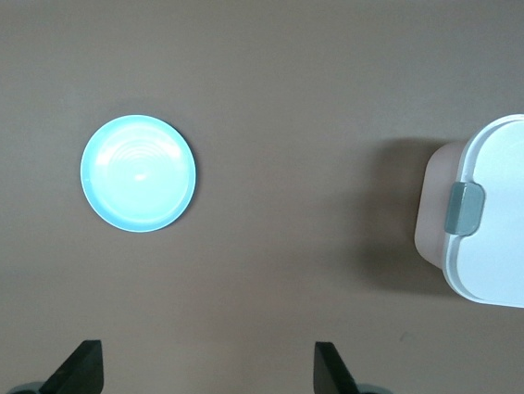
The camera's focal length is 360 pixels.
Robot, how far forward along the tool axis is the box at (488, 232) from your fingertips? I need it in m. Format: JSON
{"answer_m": 0.279}

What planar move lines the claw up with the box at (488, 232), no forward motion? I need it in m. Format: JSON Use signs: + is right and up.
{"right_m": 0.328, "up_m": 0.031}

